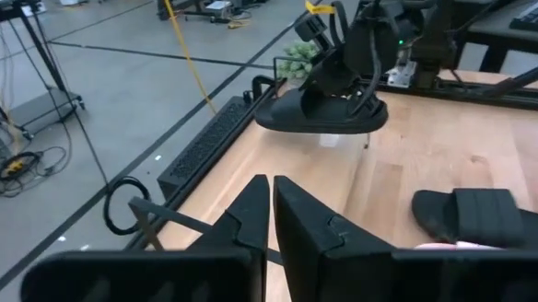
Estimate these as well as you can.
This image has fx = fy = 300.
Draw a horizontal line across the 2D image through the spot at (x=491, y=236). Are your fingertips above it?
Yes.

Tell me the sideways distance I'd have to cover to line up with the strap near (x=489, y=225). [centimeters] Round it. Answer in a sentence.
Measured sideways from the fingers, the position of the strap near (x=489, y=225) is 31 cm to the right.

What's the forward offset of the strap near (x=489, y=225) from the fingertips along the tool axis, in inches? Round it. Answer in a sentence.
Looking down the gripper's axis, the fingertips are behind the strap near (x=489, y=225) by 9 in.

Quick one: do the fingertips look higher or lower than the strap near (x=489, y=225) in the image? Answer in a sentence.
The fingertips are higher in the image.

